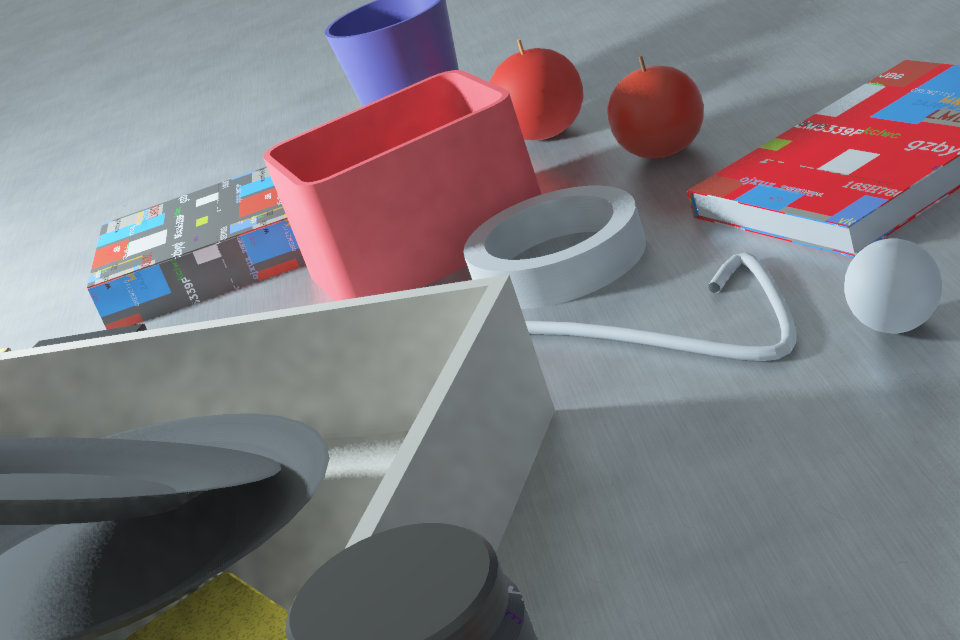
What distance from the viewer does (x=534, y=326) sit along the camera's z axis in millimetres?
810

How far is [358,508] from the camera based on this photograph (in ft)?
2.33

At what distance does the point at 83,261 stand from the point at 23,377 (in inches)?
13.59

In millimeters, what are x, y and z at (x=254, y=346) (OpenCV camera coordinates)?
(-111, 13, 758)

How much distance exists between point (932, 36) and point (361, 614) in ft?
2.30

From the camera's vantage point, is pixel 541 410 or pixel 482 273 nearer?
pixel 541 410

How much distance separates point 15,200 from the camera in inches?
52.86

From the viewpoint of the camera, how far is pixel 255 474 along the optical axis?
0.66 metres

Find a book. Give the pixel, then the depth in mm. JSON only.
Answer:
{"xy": [848, 165], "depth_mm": 836}

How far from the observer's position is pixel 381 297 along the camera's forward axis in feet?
2.39

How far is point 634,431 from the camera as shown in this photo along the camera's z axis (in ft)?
2.29

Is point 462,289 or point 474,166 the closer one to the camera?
point 462,289

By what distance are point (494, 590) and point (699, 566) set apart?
6.42 inches

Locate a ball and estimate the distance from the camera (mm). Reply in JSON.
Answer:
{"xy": [893, 285], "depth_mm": 678}

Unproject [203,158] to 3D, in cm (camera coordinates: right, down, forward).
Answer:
(-22.9, -13.4, 128.0)

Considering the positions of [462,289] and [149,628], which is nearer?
[149,628]

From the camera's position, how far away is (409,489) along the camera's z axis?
0.58 m

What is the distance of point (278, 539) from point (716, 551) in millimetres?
212

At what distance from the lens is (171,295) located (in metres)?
1.00
